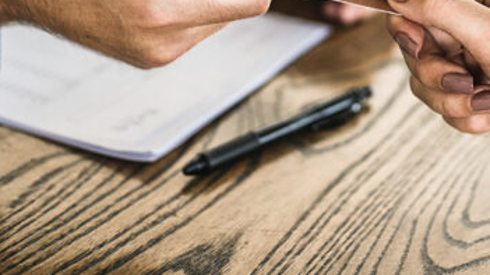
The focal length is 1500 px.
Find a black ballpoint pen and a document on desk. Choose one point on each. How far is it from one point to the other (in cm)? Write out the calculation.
Black ballpoint pen: at (281, 131), depth ≈ 84.7 cm
Document on desk: at (133, 92), depth ≈ 88.7 cm
Difference across the image ≈ 8.9 cm
Depth difference = 88.7 - 84.7 = 4.0 cm
Straight-line distance = √(difference across the image² + depth difference²) = √(8.9² + 4.0²) = 9.8 cm
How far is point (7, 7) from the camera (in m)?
0.833
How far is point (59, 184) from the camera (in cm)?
80.7
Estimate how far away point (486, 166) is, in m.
0.845
